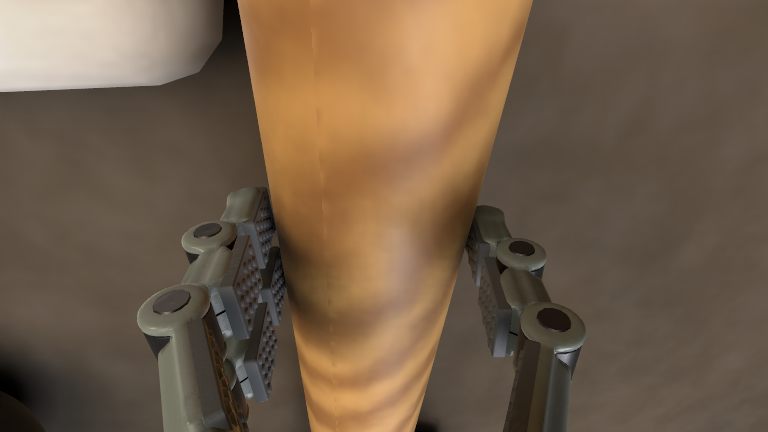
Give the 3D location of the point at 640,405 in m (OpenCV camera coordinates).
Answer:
(0.275, 0.204, 0.416)

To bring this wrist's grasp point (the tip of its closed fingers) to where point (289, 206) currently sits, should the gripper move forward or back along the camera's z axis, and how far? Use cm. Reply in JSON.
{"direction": "back", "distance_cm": 3.8}

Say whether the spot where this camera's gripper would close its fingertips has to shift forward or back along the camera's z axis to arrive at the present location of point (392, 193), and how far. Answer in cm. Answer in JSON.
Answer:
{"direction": "back", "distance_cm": 5.2}

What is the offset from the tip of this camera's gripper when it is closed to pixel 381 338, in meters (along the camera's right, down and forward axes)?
(0.004, 0.033, -0.010)

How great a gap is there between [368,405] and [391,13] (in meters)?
0.157

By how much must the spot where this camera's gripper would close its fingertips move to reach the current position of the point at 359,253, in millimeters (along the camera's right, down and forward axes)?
(-2, 1, -38)

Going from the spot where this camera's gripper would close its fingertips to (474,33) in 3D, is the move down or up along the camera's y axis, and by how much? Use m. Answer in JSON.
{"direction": "up", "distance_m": 0.044}

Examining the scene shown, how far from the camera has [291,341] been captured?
1.034 feet

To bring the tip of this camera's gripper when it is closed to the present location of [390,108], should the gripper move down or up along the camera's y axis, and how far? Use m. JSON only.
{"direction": "up", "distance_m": 0.031}

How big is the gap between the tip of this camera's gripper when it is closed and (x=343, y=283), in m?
0.031

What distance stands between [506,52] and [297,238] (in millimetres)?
74

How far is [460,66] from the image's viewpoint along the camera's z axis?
7.7 cm

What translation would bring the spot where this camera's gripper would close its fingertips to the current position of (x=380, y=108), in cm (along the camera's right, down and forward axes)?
(0.4, -3.1, -6.7)

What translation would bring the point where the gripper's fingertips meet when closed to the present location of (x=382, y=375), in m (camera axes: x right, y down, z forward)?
(0.004, 0.054, 0.008)

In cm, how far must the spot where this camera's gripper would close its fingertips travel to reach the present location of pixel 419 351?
4.9

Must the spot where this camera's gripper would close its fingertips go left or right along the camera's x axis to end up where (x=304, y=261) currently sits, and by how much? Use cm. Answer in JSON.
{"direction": "left", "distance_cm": 2.0}

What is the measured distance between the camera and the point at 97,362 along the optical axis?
30.4 cm

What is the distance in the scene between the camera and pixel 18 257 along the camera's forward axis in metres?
0.252

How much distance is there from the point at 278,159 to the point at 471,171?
50mm

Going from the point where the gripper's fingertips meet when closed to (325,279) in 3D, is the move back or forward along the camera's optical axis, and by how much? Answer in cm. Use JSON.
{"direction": "back", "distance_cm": 2.7}
